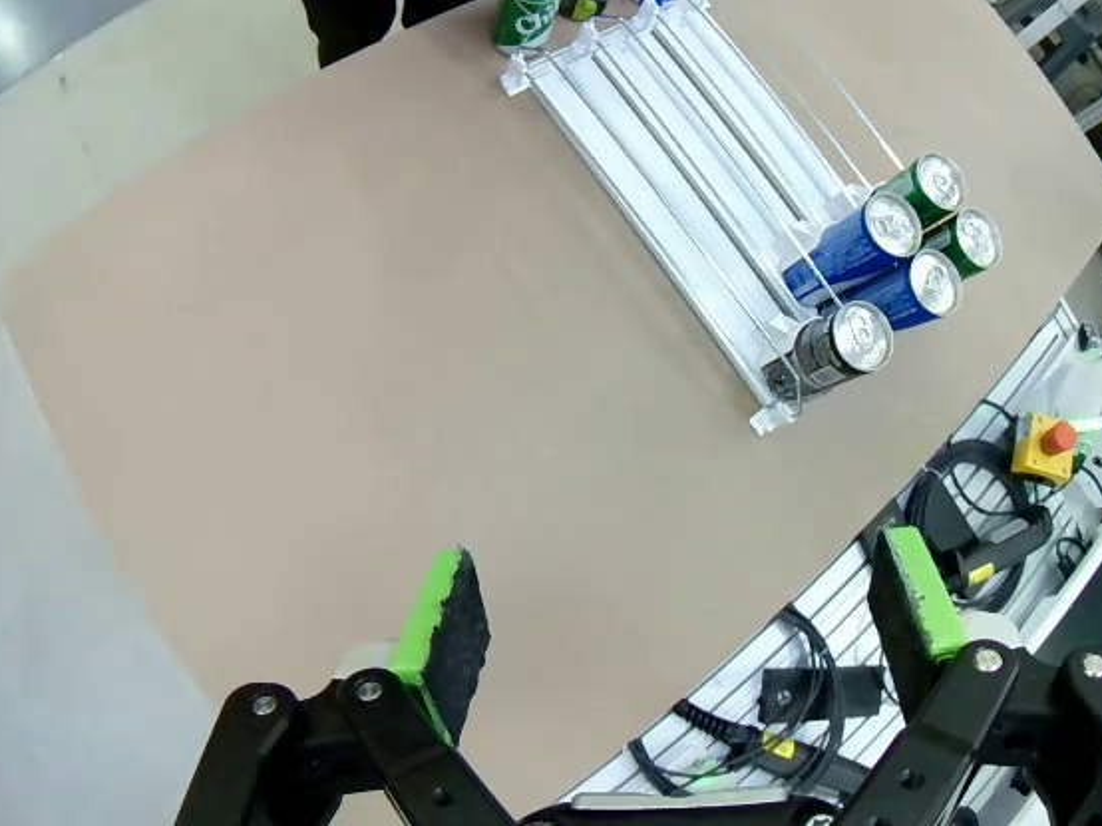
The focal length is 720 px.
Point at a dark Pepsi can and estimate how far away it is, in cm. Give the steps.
Pixel: (921, 289)
Edge pixels: (895, 269), (923, 322)
Size in the image = √((923 - 895)² + (322 - 269)²) = 60 px
Physical size ≈ 4.5 cm
Distance = focal length × physical size / size in the image = 720 × 4.5 / 60 = 54.0 cm
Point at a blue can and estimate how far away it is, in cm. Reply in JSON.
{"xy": [882, 233], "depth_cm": 50.3}
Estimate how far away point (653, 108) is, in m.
0.62
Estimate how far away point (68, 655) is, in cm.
99.5
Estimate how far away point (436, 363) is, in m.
0.53
